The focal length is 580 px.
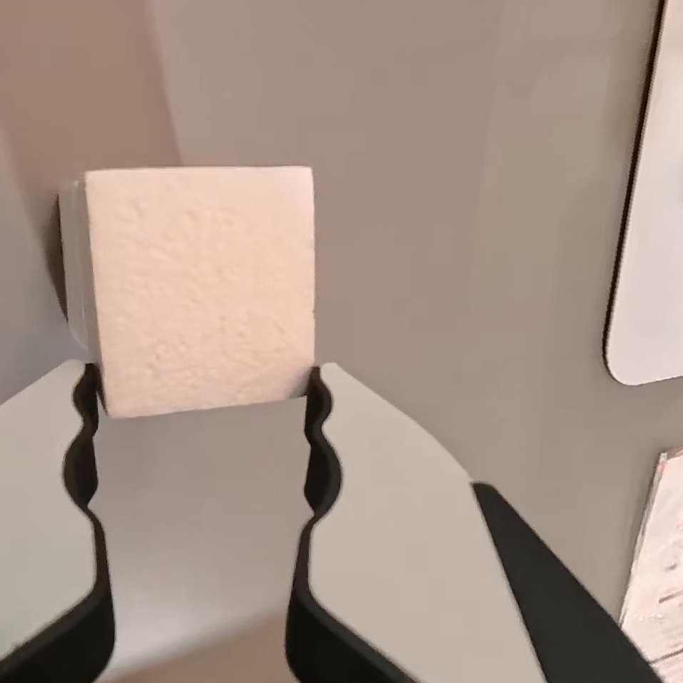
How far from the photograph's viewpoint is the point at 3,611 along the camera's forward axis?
6.0 centimetres

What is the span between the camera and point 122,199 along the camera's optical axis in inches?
4.23

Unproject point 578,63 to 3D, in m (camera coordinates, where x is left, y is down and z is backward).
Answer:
(-0.100, -0.125, -0.313)

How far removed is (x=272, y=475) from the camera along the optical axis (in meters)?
0.261

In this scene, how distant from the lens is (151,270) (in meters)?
0.112

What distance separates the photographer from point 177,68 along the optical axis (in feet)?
0.680

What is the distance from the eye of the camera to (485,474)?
13.36 inches

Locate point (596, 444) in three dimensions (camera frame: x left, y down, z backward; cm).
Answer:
(-14.3, 6.5, -38.5)

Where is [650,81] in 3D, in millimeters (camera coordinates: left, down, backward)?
(-141, -124, -341)

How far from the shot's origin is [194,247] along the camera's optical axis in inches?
4.54

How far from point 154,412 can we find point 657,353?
1.136ft

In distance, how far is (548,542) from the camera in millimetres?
383

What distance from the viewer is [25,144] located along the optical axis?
18.1cm
